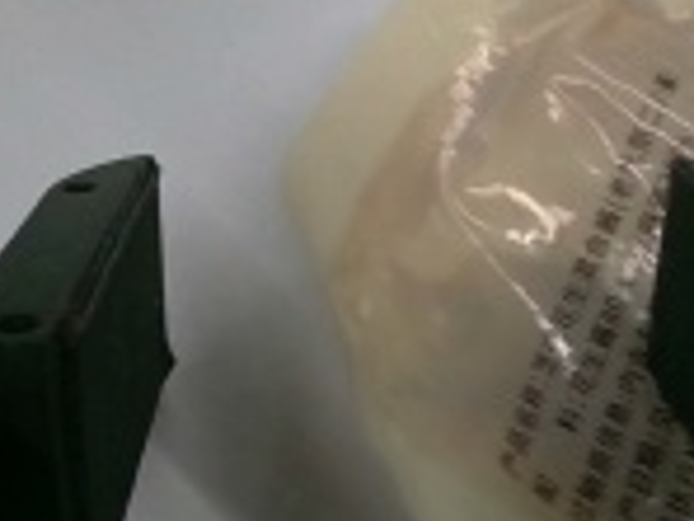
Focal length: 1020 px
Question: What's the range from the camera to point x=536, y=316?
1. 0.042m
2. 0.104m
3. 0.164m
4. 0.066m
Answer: 2

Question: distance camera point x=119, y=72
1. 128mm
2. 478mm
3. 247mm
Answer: 1

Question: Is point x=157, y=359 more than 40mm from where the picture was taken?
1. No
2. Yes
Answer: 2

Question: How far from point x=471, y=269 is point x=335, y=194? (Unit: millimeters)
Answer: 19mm

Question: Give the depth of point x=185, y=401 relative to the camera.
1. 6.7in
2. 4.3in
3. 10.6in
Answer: 2

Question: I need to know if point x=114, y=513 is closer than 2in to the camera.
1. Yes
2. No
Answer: 2

